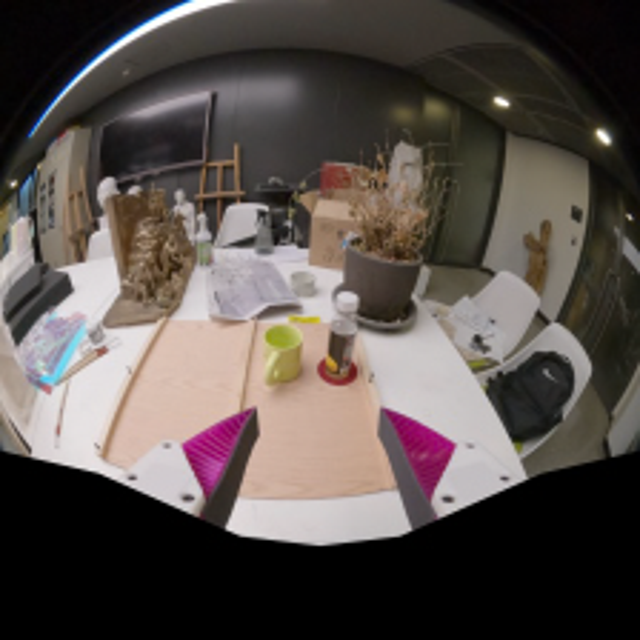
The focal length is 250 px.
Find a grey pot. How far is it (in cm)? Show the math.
Position in the image: (384, 287)
Edge pixels: (342, 277), (409, 293)
Span in pixels = √((409 - 342)² + (293 - 277)²) = 69 px
Real span ≈ 19.2 cm
Depth = focal length · real span / span in pixels = 250 · 19.2 / 69 = 69.6 cm
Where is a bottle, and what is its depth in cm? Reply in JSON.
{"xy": [344, 324], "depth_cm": 45.4}
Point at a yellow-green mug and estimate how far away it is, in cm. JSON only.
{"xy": [284, 361], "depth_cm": 47.5}
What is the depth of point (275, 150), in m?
2.059
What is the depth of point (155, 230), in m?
0.679
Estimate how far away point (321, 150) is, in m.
2.139
